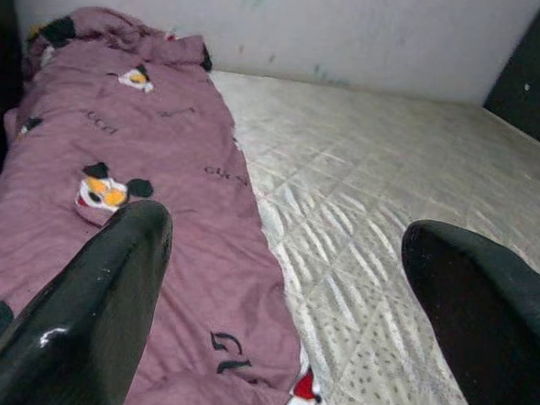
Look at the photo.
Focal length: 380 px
Prompt: Checking: how far is the spot at pixel (299, 362) from my camera right now?
Response: 43.1 centimetres

Prompt: Out of the spot at pixel (443, 295) and the spot at pixel (27, 179), which is closer in?
Response: the spot at pixel (443, 295)

Prompt: The spot at pixel (494, 189) and the spot at pixel (387, 395): which is further from the camera?
Response: the spot at pixel (494, 189)

Prompt: Work out how far the spot at pixel (143, 311) is from the camera's viewpoint.
Response: 8.3 centimetres

Prompt: Checking: how far is the spot at pixel (358, 138) from the spot at pixel (143, 311)?
Response: 105.3 centimetres

Prompt: What depth would a depth sensor at the camera report for the spot at pixel (358, 138)?
Response: 107.6 centimetres

